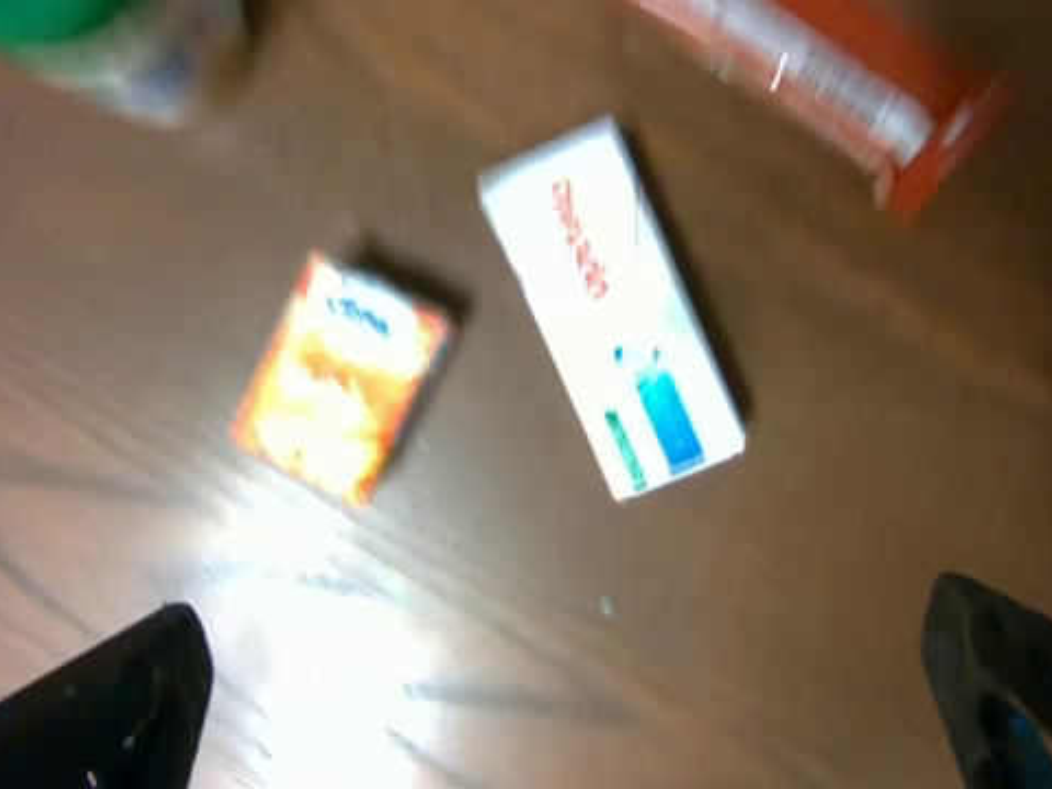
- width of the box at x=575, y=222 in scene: 5.0 centimetres
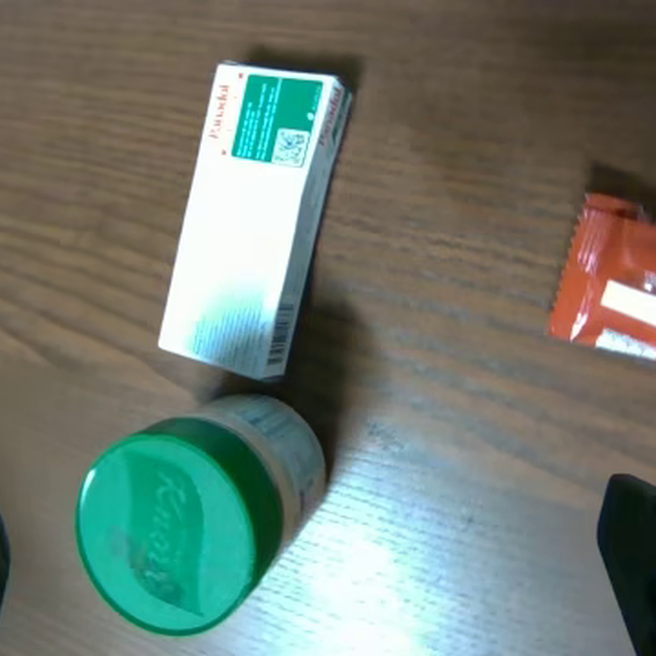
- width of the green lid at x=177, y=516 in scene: 6.7 centimetres
